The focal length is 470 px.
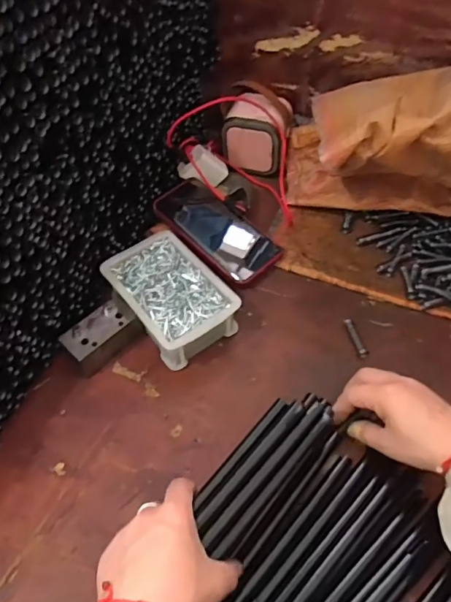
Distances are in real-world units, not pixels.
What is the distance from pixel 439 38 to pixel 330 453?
47.4 cm

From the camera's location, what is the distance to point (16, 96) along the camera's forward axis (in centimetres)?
40.2

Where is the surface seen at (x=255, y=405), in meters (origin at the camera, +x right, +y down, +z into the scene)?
(0.031, 0.107, 0.482)

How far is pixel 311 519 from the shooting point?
1.328ft

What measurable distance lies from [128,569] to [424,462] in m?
0.236

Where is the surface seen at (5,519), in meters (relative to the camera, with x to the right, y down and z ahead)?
(-0.195, 0.194, 0.419)

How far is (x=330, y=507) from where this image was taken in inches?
16.22

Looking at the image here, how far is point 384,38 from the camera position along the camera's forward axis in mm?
559

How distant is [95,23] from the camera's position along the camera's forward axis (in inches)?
17.78

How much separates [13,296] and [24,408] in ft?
0.399

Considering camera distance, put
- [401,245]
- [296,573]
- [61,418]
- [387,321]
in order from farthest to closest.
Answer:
[401,245] → [387,321] → [61,418] → [296,573]

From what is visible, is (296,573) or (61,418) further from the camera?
(61,418)

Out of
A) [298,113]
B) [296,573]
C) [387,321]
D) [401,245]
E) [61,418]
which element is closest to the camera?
[296,573]

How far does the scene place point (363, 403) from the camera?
41.4cm

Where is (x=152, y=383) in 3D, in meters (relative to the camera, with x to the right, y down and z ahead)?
(-0.077, 0.087, 0.498)

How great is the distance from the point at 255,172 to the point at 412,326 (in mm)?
314

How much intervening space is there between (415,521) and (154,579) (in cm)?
23.4

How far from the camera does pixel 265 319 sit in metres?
0.544

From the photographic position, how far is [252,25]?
61.9 centimetres

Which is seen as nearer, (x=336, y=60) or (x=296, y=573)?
(x=296, y=573)

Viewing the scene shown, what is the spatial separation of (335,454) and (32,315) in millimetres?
322

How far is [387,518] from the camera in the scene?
1.336ft
